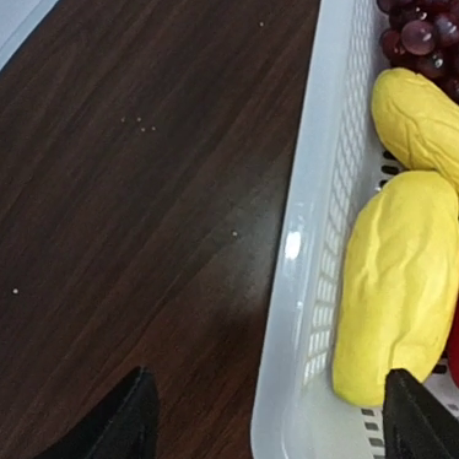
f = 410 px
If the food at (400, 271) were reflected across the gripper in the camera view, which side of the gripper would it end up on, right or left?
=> left
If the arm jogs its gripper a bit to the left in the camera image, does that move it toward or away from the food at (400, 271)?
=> away from
